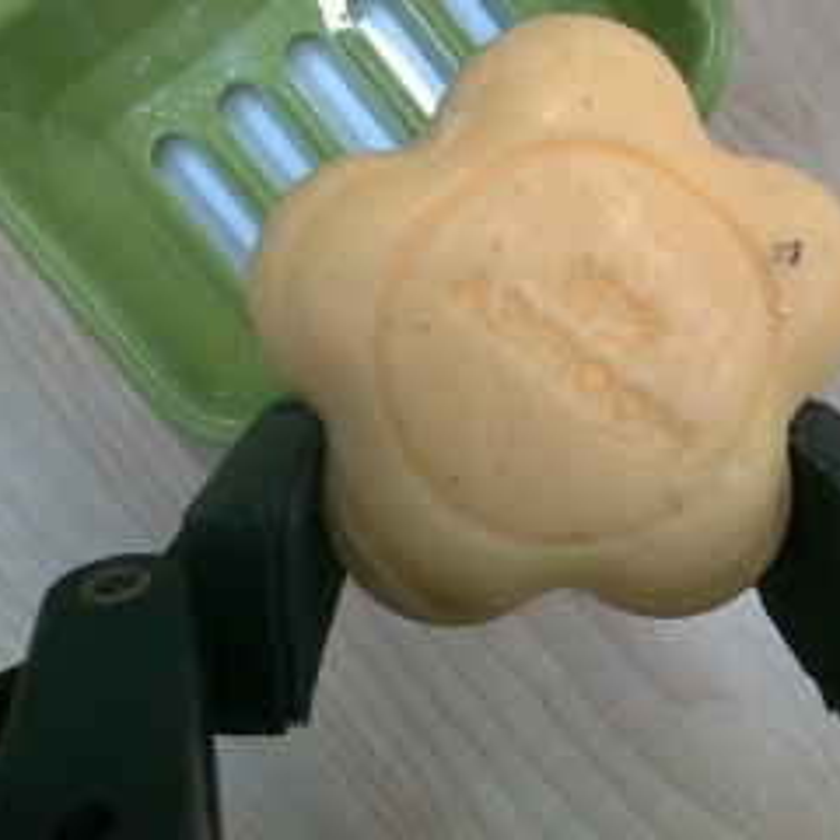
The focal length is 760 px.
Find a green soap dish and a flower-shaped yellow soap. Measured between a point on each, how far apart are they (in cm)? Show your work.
Green soap dish: at (131, 113), depth ≈ 15.4 cm
Flower-shaped yellow soap: at (558, 288), depth ≈ 6.8 cm
Difference across the image ≈ 9.5 cm
Depth difference = 15.4 − 6.8 = 8.6 cm
Straight-line distance = √(difference across the image² + depth difference²) = √(9.5² + 8.6²) = 12.8 cm
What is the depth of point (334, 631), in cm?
17.3
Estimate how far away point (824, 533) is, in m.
0.078
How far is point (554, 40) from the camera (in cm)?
7.0
